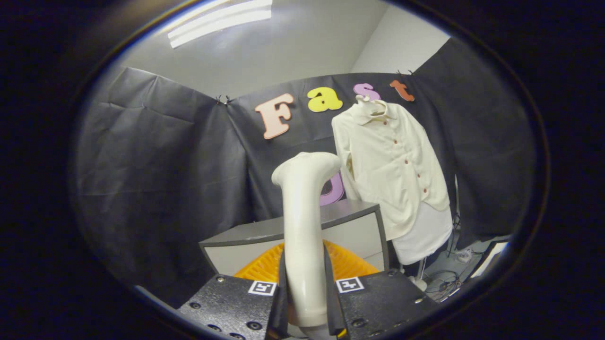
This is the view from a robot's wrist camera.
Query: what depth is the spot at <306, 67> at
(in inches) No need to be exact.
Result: 75 inches
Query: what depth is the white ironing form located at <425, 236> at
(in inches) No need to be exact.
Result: 16 inches
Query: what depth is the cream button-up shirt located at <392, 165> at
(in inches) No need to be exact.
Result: 20 inches
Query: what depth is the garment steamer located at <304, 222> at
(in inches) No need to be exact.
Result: 5 inches
